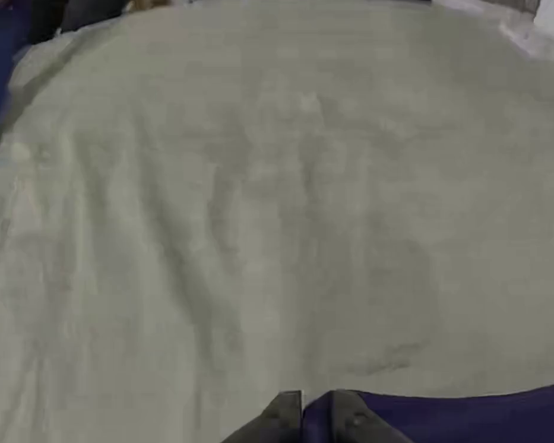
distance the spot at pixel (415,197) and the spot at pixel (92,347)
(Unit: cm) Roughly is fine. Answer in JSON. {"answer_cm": 26}
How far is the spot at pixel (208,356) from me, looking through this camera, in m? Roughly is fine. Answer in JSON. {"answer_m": 0.18}
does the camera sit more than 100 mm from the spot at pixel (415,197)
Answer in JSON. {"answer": true}
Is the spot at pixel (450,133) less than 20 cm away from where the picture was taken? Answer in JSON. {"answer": false}
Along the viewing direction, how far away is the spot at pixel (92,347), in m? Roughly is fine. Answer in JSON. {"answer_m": 0.19}
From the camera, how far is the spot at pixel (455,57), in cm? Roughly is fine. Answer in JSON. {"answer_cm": 43}
